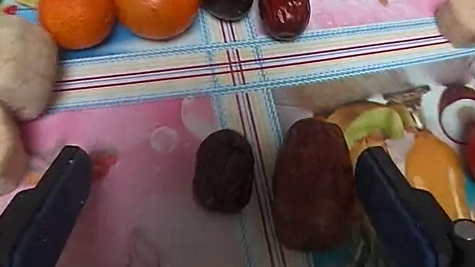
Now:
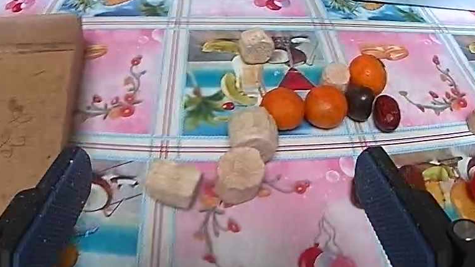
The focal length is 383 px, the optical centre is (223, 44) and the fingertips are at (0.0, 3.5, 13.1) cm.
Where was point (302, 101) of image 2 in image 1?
out of view
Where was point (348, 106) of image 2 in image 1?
out of view
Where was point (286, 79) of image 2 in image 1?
out of view
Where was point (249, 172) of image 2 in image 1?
out of view
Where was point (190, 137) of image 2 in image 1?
out of view
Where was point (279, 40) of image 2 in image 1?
out of view
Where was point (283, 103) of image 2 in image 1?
[66, 0]
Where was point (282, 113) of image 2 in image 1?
[65, 19]
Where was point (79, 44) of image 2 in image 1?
out of view
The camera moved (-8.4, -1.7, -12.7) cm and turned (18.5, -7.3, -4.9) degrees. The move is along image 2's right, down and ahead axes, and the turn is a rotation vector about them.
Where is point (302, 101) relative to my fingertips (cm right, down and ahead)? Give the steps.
Match in image 1: out of view, so can't triangulate
Estimated depth: about 27.3 cm
Right of the camera = (x - centre x) * depth / focal length = (302 - 223) * 27.3 / 383 = 5.6 cm
Down from the camera = (y - centre y) * depth / focal length = (101 - 44) * 27.3 / 383 = 4.1 cm
From the fingertips = (right, down, depth) - fingertips = (5.6, 4.1, 27.3) - (0.0, 3.5, 13.1) = (5.6, 0.6, 14.2) cm
Between the fingers? no
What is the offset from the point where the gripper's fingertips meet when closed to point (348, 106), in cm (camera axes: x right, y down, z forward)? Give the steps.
Match in image 1: out of view, so can't triangulate
Estimated depth: about 27.4 cm
Right of the camera: about 9.3 cm
Down from the camera: about 4.6 cm
From the fingertips = (right, down, depth) - fingertips = (9.3, 4.6, 27.4) - (0.0, 3.5, 13.1) = (9.3, 1.1, 14.3) cm
Between the fingers? no
